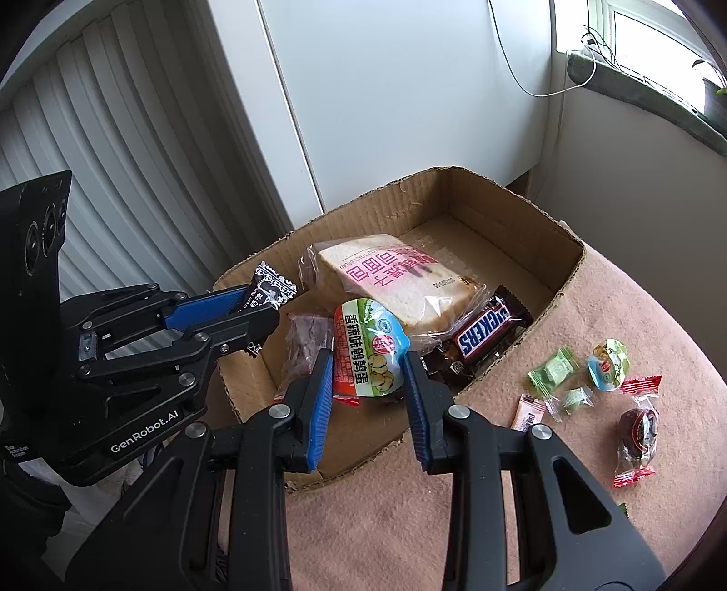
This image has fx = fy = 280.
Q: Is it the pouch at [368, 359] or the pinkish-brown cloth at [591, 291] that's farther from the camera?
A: The pinkish-brown cloth.
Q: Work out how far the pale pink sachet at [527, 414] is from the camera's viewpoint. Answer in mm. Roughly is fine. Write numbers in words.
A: One hundred fifty-seven millimetres.
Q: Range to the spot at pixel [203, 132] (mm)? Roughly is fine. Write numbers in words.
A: Two hundred fifty-eight millimetres.
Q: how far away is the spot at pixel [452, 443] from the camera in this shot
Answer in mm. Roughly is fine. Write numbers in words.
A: Sixty-nine millimetres.
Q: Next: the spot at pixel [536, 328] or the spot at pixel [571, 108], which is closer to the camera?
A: The spot at pixel [536, 328].
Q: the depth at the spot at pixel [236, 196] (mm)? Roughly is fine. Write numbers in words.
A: Three hundred thirty-nine millimetres.
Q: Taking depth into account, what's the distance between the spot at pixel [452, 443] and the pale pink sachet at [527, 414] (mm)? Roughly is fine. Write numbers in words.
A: One hundred thirty-one millimetres.
